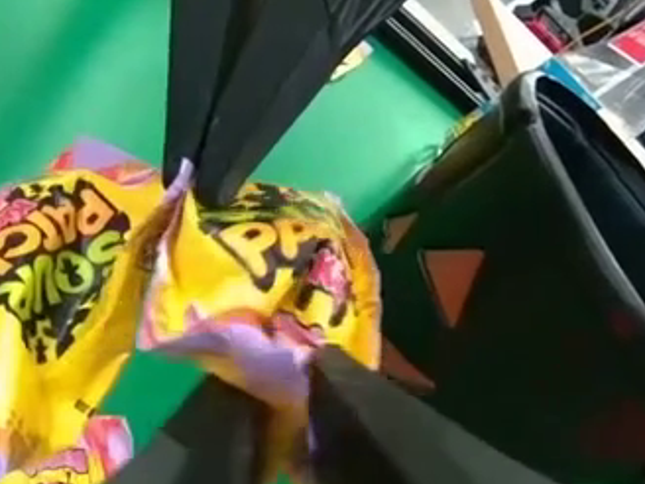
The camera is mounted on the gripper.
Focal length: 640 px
1. How far off is the point at x=638, y=252 from whoever took this picture?
Approximately 34.8 centimetres.
2. At what distance from the camera does the point at x=335, y=146 appear?
Approximately 43.7 centimetres.
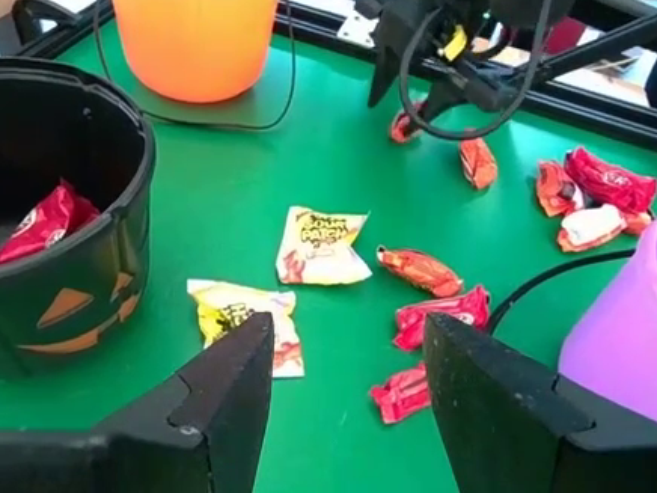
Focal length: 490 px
3. How far off is the point at x=18, y=35 from whoever took this picture?
Approximately 55.1 centimetres.
4. At what distance from the camera does the point at x=586, y=370 appear?
Approximately 32.4 centimetres.
